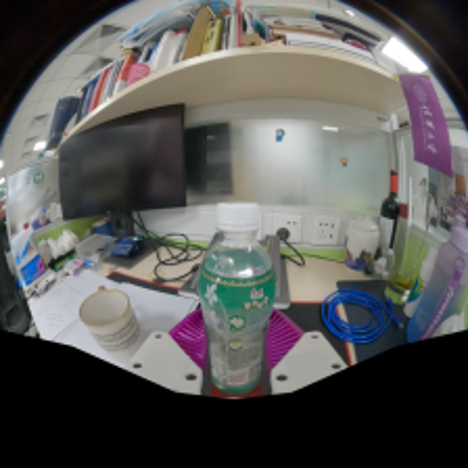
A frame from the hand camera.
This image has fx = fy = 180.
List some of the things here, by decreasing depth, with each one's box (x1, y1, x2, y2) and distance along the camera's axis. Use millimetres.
black cable: [134, 211, 205, 282], 548 mm
black computer monitor: [58, 104, 186, 219], 456 mm
silver laptop: [178, 232, 290, 309], 437 mm
white jar: [345, 217, 380, 270], 353 mm
blue cable coil: [322, 290, 403, 345], 223 mm
beige ceramic mug: [79, 286, 140, 353], 219 mm

